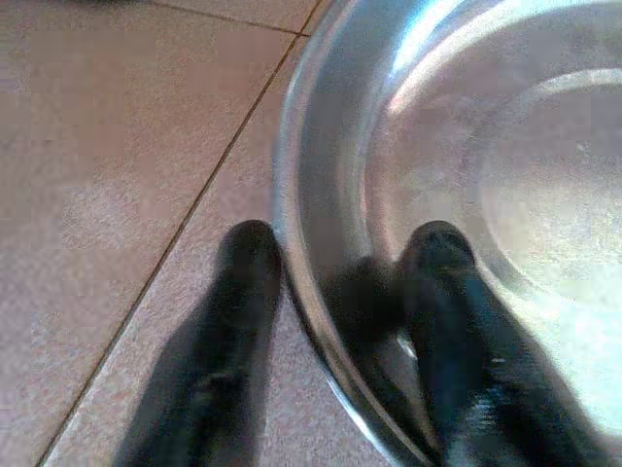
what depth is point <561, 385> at Approximately 2.4 in
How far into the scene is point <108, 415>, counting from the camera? Approximately 4.1 in
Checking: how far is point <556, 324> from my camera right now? Approximately 3.9 in
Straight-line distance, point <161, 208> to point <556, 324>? Approximately 4.9 in
